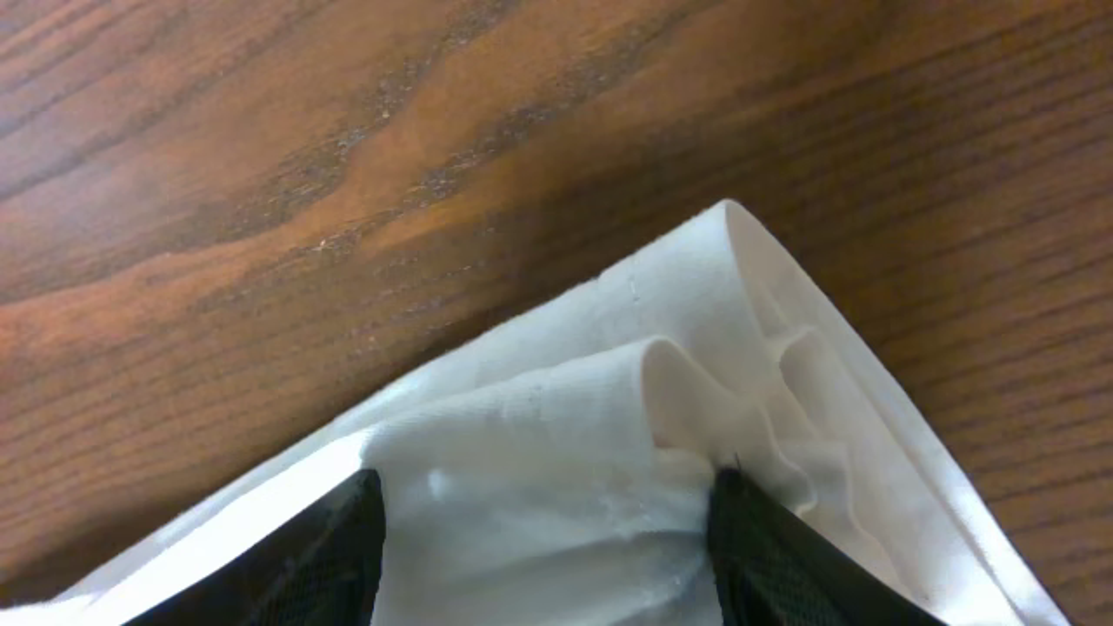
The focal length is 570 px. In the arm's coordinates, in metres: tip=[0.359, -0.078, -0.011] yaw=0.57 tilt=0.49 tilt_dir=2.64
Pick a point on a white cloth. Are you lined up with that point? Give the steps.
White cloth: at (546, 442)
Spot straight below the gripper: (550, 517)
Error right in the picture ≈ 0.001 m
Error up in the picture ≈ 0.013 m
Picture right, in the arm's axes = (cos(yaw), sin(yaw)) = (cos(0.57), sin(0.57)) = (0.842, 0.540)
Picture up, in the arm's axes = (-sin(yaw), cos(yaw)) = (-0.540, 0.842)
Move = error right * picture right + error up * picture up = 0.001 * (0.842, 0.540) + 0.013 * (-0.540, 0.842) = (-0.006, 0.011) m
Goal = tip + move = (0.359, -0.078) + (-0.006, 0.011) = (0.353, -0.067) m
Length of the move = sqrt((-0.006)^2 + 0.011^2) = 0.013 m
Lined up (within 0.02 m)? 0.013 < 0.02, so yes
